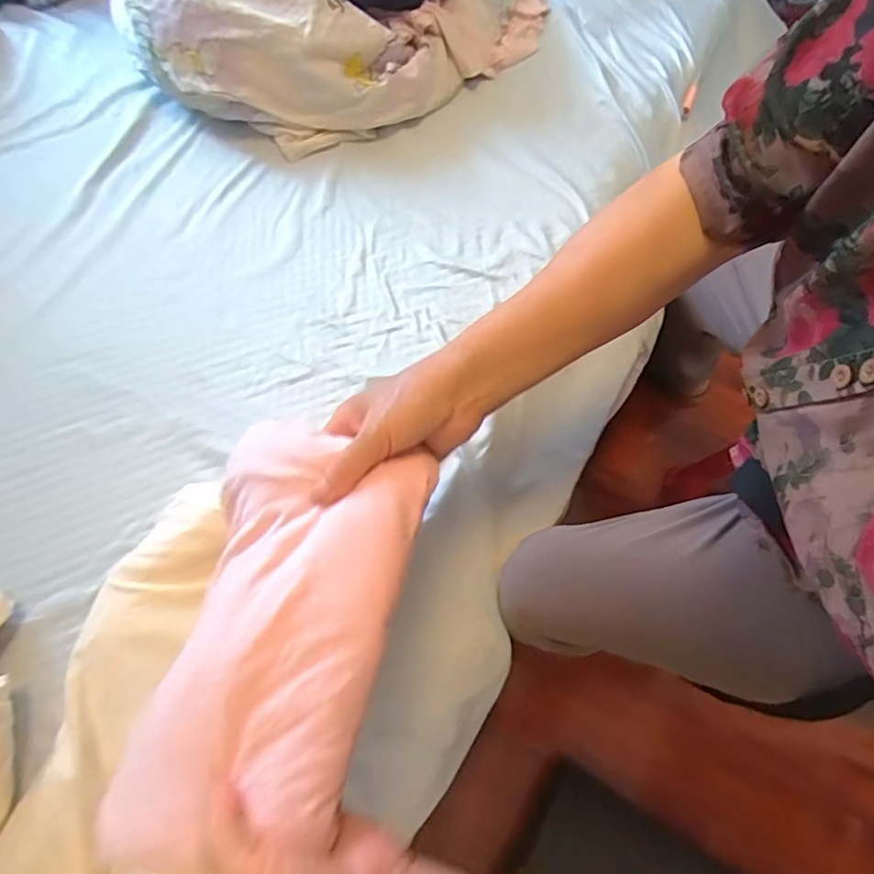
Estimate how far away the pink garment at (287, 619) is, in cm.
32.6
